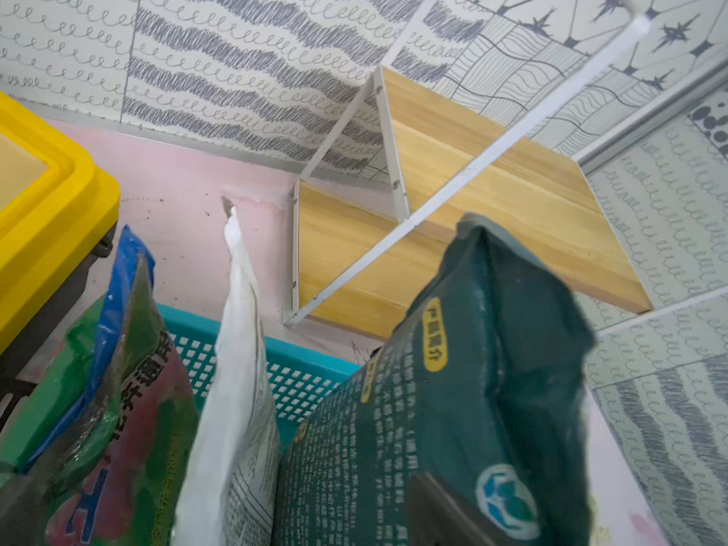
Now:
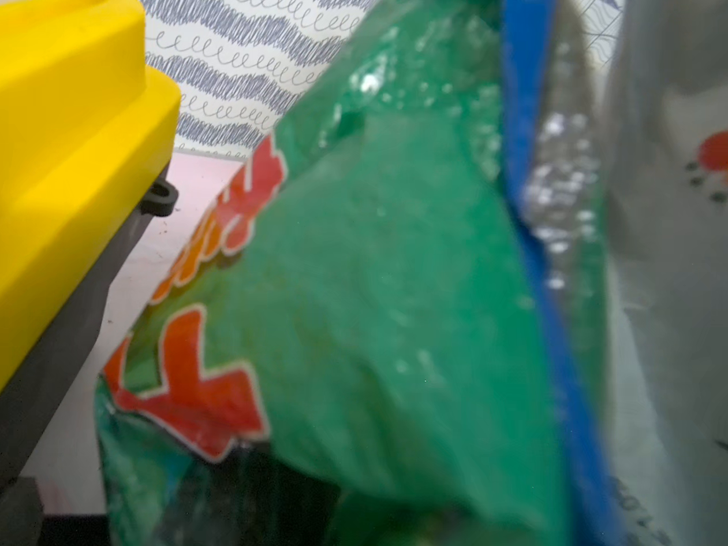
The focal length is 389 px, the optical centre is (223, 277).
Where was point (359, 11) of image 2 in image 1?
[340, 51]
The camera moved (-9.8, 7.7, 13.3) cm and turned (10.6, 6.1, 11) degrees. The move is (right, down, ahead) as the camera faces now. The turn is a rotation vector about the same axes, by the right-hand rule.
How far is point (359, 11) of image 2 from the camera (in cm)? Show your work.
In image 1: (340, 51)
Lens distortion: small, but non-square pixels can throw off triangulation
Depth by eye ≈ 42.1 cm
